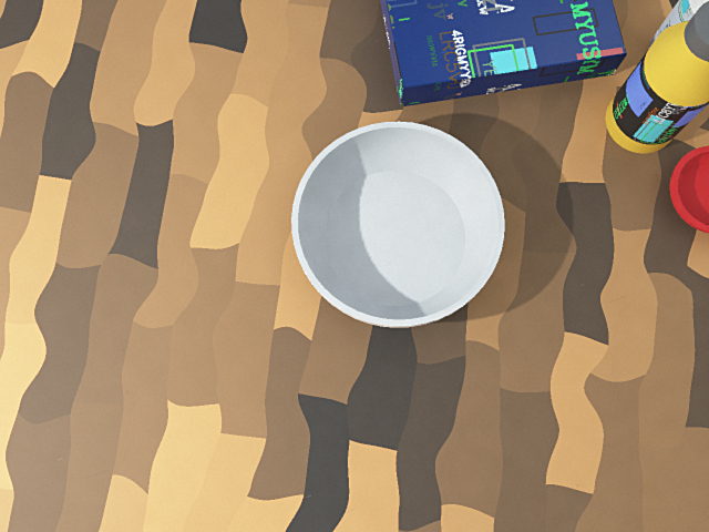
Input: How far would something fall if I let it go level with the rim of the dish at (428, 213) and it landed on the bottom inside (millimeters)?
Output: Approx. 36 mm.
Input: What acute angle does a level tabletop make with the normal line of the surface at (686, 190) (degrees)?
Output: Approx. 90°.
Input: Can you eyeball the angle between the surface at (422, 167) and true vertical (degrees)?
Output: Approx. 40°.
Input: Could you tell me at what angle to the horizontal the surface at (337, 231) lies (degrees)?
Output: Approx. 0°.
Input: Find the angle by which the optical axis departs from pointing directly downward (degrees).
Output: Approx. 14°.
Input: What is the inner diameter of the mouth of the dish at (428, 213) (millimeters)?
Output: Approx. 120 mm.
